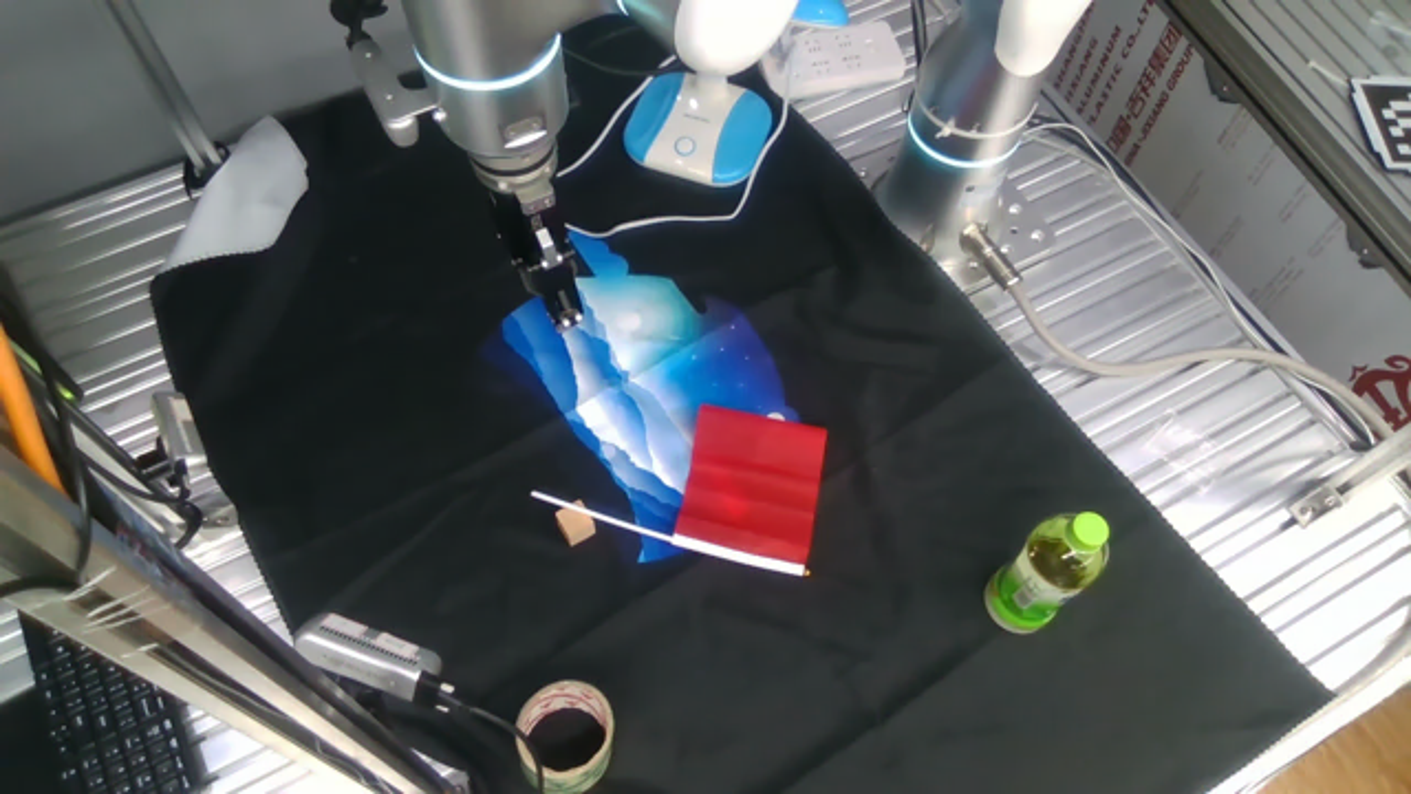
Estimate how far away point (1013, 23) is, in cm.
90.0
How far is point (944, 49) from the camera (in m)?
0.999
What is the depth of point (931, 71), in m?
1.028
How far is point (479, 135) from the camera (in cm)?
72.8
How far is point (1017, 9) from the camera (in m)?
0.886
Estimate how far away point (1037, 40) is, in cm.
93.1
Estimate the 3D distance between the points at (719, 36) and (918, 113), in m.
0.506
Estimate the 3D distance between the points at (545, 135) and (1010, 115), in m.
0.516
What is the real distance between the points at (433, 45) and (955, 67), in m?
0.545
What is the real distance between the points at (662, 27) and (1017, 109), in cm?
51.3
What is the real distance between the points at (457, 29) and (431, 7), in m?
0.020
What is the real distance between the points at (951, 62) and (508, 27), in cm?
51.3
